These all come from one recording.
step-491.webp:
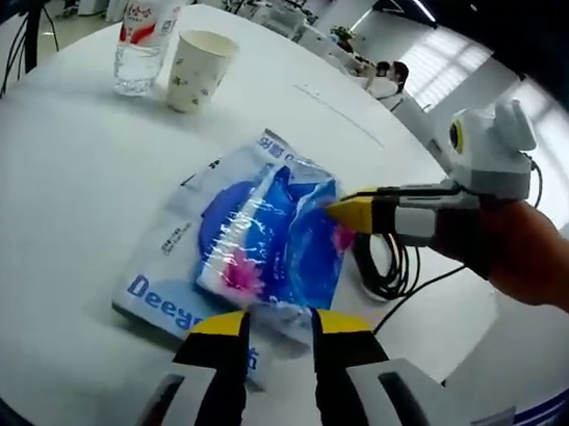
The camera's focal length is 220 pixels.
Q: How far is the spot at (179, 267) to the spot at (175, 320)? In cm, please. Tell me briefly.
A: I get 3.9 centimetres.
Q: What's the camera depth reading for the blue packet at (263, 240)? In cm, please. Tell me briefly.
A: Approximately 15.6 centimetres.
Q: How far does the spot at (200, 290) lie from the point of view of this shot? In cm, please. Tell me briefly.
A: I'd say 12.5 centimetres.
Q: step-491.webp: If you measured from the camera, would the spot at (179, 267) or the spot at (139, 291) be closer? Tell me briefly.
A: It's the spot at (139, 291).
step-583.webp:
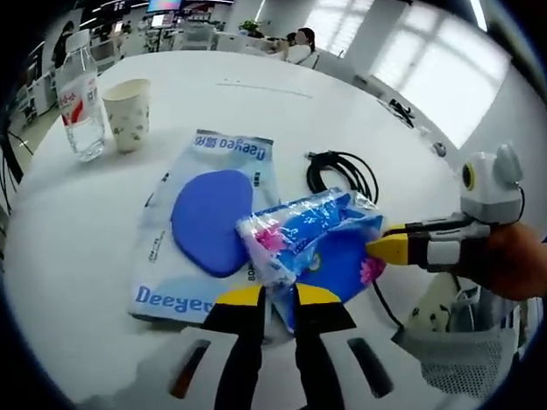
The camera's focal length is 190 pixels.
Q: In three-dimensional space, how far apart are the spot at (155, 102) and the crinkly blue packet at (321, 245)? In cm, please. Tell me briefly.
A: Estimated: 37.1 centimetres.
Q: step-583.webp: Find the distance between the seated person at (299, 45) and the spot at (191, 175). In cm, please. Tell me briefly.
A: ~238.5 centimetres
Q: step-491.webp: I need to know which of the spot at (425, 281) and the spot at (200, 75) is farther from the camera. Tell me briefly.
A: The spot at (425, 281), by depth.
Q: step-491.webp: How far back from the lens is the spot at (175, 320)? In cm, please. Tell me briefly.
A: I'd estimate 9.5 centimetres.
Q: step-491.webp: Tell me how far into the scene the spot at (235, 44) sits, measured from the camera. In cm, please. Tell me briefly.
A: 18.0 centimetres from the camera.
